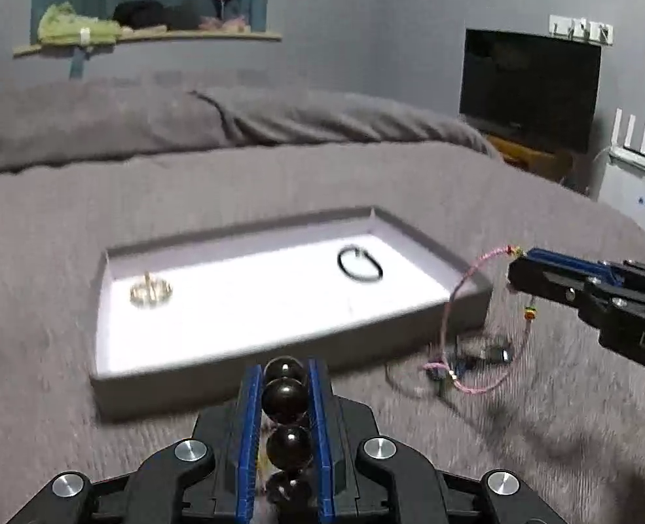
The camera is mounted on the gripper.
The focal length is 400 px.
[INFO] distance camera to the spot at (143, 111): 77 centimetres.
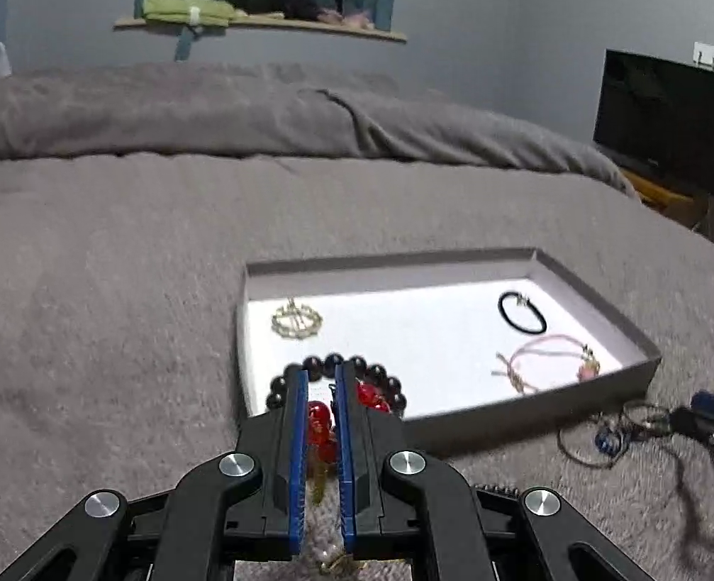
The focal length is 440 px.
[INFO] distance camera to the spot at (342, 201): 61 centimetres.
